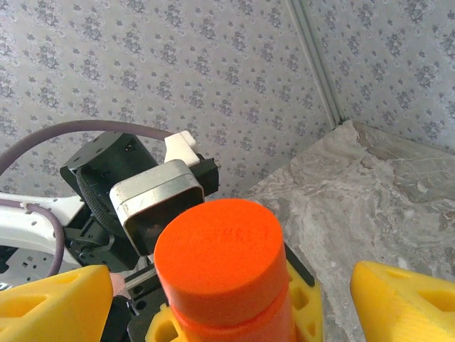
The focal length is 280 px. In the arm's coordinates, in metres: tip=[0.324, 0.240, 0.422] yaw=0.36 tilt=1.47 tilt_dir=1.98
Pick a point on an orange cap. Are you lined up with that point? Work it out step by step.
Orange cap: at (220, 256)
Spot straight below the gripper: (231, 276)
Offset right in the picture ≈ 0.001 m
Offset up in the picture ≈ 0.001 m
Picture right, in the arm's axes = (cos(yaw), sin(yaw)) = (cos(0.36), sin(0.36)) = (0.936, 0.352)
Picture up, in the arm's axes = (-sin(yaw), cos(yaw)) = (-0.352, 0.936)
Move = offset right × picture right + offset up × picture up = 0.001 × (0.936, 0.352) + 0.001 × (-0.352, 0.936) = (0.001, 0.001) m
Target = tip + move = (0.324, 0.240) + (0.001, 0.001) = (0.325, 0.241) m
Distance to move = √(0.001² + 0.001²) = 0.001 m
Lined up (within 0.02 m)? 0.001 < 0.02, so yes
